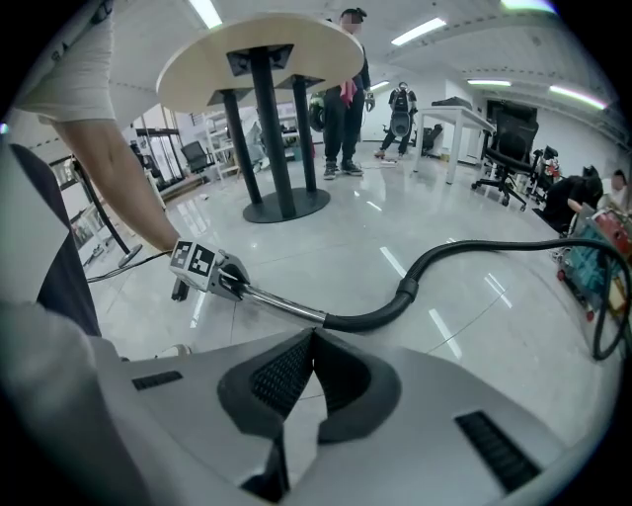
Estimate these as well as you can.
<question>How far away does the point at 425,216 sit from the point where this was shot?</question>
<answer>61.6 centimetres</answer>
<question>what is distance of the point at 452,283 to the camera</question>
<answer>33.8 centimetres</answer>
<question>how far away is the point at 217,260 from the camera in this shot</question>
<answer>30.0 centimetres</answer>
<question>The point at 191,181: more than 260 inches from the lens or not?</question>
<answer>No</answer>
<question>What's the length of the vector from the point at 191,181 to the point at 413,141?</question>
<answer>619.0 centimetres</answer>
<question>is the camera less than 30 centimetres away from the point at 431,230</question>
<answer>No</answer>
